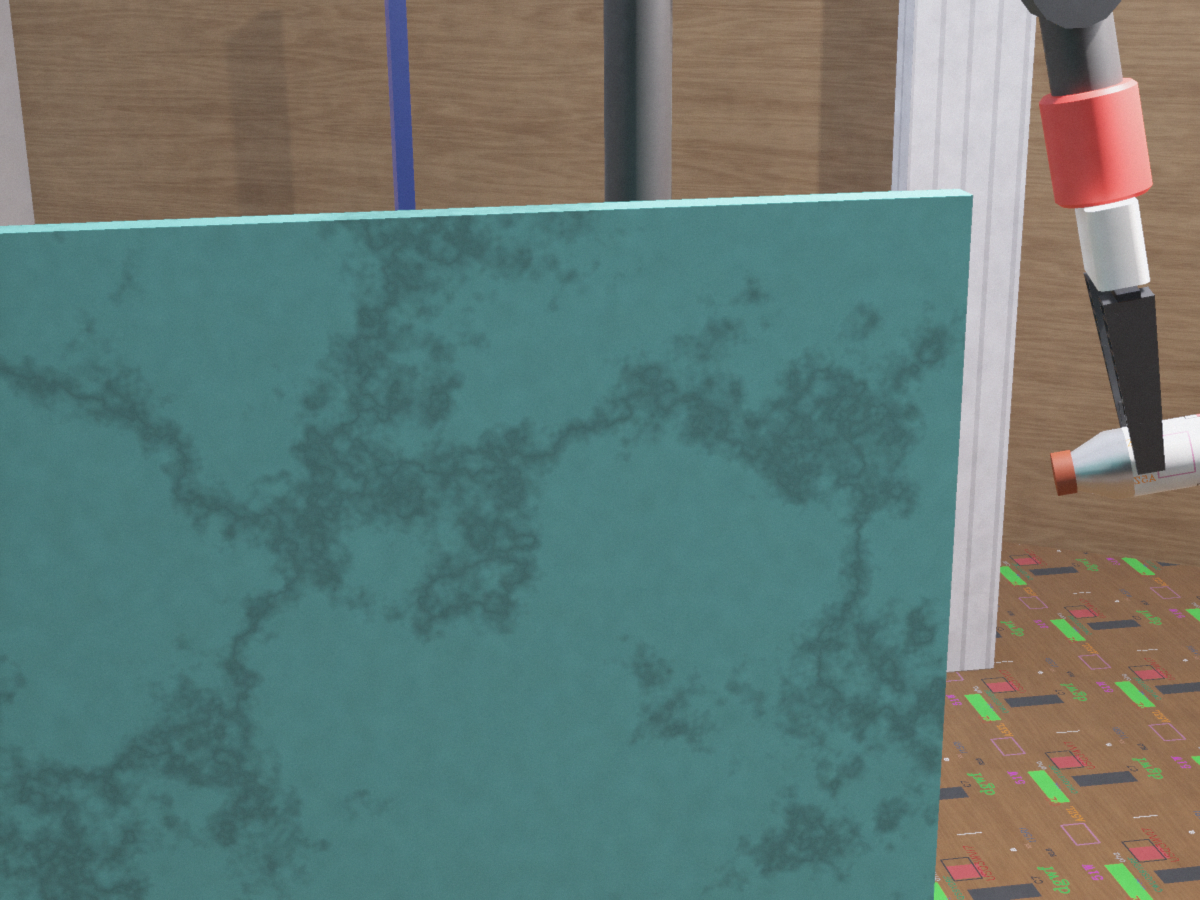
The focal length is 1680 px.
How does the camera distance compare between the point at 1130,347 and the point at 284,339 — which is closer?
the point at 284,339

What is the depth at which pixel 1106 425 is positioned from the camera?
387.7cm

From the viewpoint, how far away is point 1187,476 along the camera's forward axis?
1120 millimetres

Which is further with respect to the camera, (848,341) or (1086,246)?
(1086,246)

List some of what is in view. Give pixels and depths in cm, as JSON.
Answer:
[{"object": "bottle", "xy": [1117, 465], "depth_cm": 112.3}]

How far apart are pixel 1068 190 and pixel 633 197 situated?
280 millimetres

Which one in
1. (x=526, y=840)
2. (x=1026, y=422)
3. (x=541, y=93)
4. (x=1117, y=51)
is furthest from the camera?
(x=541, y=93)

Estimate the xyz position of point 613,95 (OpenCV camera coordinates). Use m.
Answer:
(0.009, -0.229, 1.081)

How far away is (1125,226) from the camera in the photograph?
105.7 cm

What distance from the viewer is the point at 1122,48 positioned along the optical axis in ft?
11.907

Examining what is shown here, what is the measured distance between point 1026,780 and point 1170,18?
1.692 metres

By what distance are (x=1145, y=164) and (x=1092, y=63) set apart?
74 millimetres

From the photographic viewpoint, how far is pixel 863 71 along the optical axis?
12.691 feet

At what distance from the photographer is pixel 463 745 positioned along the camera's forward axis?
0.888 metres

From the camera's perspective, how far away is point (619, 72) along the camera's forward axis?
107.3 centimetres

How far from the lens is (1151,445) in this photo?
1.105m

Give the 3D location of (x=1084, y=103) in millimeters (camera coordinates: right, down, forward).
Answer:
(304, -218, 1052)

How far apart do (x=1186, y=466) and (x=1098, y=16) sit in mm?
302
